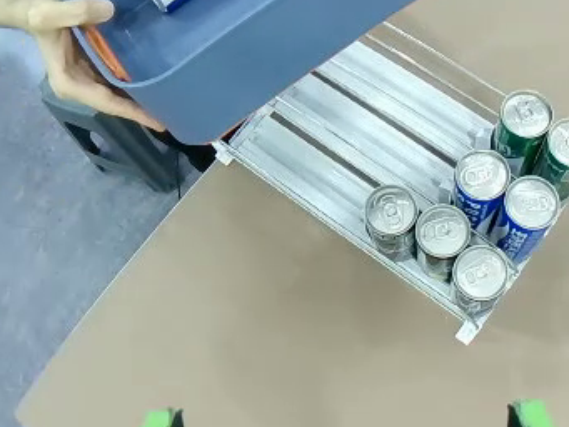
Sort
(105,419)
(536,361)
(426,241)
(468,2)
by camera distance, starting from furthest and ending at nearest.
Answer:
(468,2) > (105,419) > (536,361) > (426,241)

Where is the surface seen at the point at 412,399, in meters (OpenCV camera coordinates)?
(0.137, 0.202, 0.619)

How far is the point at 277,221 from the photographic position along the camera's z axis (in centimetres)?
71.1

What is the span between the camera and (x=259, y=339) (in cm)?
67.4

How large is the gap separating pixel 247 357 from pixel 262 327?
0.039 meters

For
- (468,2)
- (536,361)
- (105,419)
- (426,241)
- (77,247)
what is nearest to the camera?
(426,241)

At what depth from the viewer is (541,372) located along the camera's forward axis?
1.952 feet

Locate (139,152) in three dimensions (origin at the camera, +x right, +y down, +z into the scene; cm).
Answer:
(-38.5, -16.1, 155.2)

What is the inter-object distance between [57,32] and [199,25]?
0.402 feet

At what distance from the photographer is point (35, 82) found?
2.006 metres

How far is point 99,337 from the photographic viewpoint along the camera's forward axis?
718 mm

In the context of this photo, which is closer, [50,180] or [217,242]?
[217,242]

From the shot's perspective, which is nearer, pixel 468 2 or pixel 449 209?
pixel 449 209

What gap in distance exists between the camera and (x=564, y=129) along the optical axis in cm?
52.5

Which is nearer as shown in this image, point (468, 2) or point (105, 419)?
point (105, 419)

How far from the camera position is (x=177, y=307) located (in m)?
0.707

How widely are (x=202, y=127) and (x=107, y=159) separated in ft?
4.557

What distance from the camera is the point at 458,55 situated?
725 mm

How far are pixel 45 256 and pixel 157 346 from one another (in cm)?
124.5

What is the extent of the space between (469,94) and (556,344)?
31.9cm

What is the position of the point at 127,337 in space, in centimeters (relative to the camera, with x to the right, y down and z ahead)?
(-19.4, 15.0, 70.9)

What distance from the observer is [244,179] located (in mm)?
736

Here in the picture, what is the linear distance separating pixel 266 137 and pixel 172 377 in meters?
0.313
